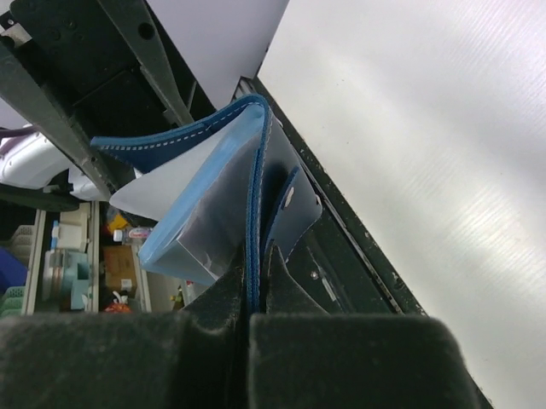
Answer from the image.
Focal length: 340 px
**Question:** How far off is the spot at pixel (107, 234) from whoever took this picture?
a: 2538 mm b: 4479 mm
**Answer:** a

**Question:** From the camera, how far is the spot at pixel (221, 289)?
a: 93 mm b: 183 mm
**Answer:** a

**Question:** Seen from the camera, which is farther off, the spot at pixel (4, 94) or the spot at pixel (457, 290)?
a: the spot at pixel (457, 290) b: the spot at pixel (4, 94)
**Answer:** a

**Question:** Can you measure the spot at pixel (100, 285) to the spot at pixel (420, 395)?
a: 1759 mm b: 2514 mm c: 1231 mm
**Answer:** b

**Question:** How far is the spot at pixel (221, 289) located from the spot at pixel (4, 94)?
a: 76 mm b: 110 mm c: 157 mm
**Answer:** c

